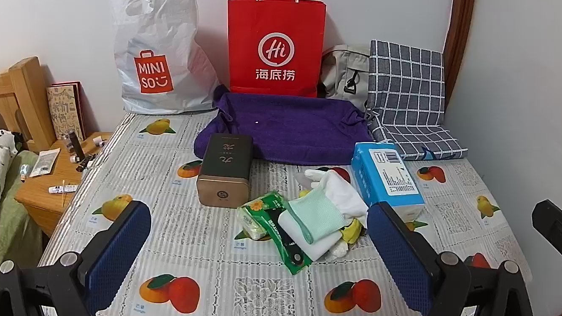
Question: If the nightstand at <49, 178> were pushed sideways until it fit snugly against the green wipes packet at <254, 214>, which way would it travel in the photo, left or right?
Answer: right

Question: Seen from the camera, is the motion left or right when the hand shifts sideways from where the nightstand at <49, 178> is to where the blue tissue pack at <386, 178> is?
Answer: right

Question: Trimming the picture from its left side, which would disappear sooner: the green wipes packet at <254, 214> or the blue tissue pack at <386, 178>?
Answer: the green wipes packet

